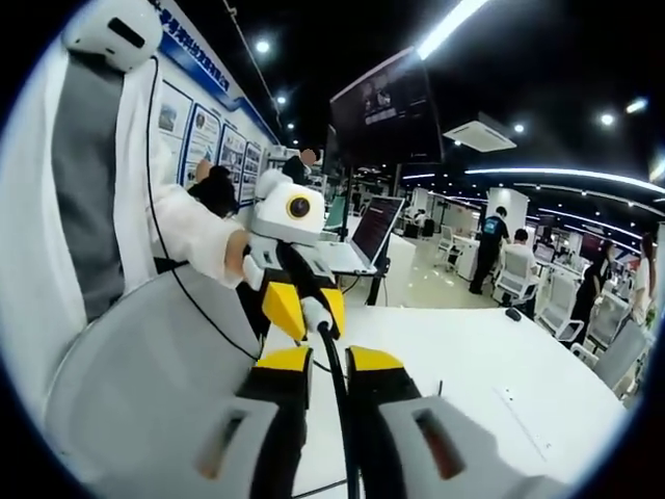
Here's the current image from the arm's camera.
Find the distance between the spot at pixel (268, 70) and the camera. Its depth is about 91.1 inches.
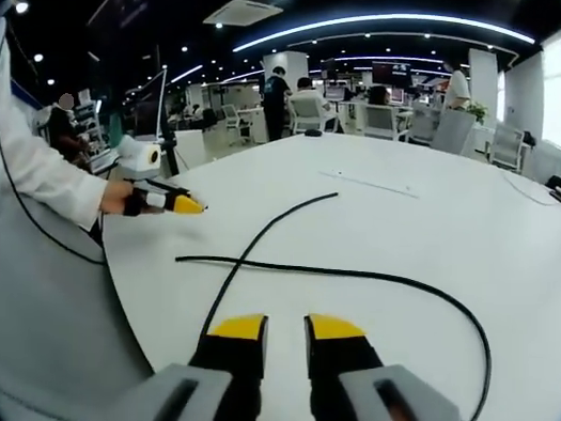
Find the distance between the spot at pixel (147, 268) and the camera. Its depth is about 12.9 inches.
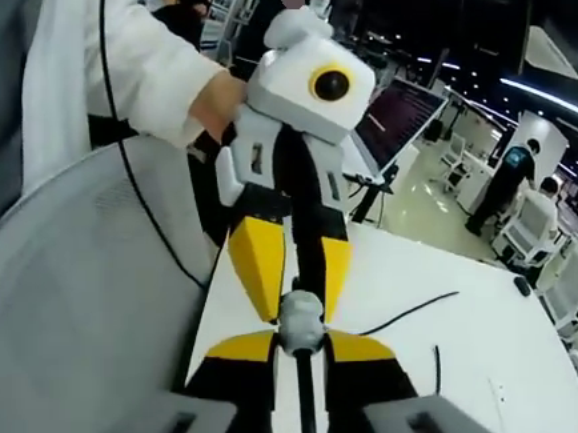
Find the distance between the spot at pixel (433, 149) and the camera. Its depth is about 202.0 inches.
